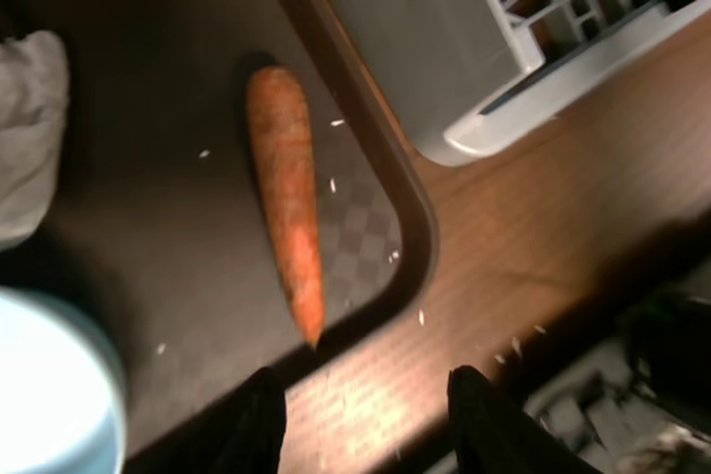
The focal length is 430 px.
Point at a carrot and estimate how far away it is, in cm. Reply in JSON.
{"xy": [275, 103], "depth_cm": 18.2}
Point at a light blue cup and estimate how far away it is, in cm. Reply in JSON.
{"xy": [30, 369], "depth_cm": 18.6}
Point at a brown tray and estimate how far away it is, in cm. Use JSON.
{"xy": [150, 250], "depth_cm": 19.8}
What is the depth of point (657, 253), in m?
0.274
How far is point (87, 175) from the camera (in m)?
0.189
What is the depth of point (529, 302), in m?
0.254
